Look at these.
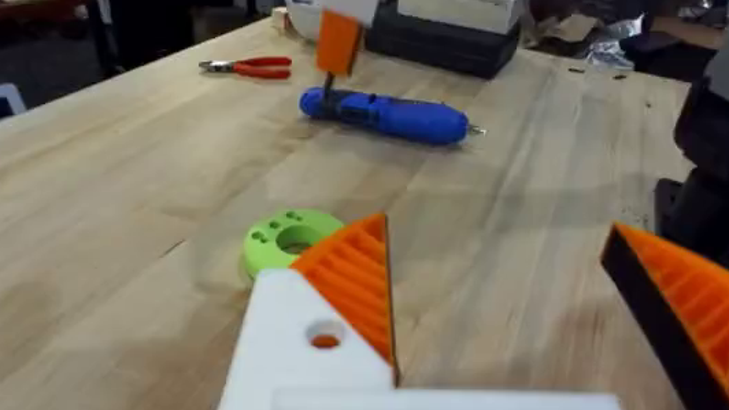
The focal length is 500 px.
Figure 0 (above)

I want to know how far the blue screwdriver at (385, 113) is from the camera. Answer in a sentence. I'd say 0.577 meters.
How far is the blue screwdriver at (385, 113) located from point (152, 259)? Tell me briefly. About 0.300 meters apart.
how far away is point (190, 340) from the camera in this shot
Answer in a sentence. It's roughly 0.342 meters from the lens.
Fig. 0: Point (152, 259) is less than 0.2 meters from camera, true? No
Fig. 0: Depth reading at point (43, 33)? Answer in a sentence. It's roughly 3.287 meters from the lens.
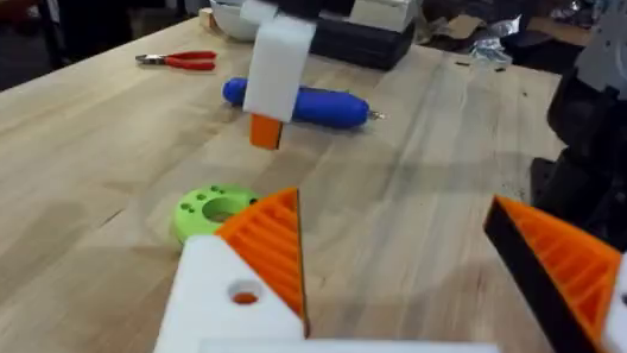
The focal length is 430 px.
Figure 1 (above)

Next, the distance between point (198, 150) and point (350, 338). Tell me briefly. Around 0.294 meters.
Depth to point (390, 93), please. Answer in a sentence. It's roughly 0.710 meters from the lens.
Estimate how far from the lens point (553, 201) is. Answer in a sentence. The camera is 0.453 meters from point (553, 201).
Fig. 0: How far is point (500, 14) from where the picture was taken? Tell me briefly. 0.759 meters.
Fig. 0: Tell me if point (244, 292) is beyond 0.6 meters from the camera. No
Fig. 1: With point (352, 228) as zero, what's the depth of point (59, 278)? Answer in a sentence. My estimate is -0.090 meters.
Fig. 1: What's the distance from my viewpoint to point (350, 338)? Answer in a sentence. It's 0.325 meters away.
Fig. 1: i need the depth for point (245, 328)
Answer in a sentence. Point (245, 328) sits about 0.118 meters away.
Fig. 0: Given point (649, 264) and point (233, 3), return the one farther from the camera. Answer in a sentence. It would be point (233, 3).
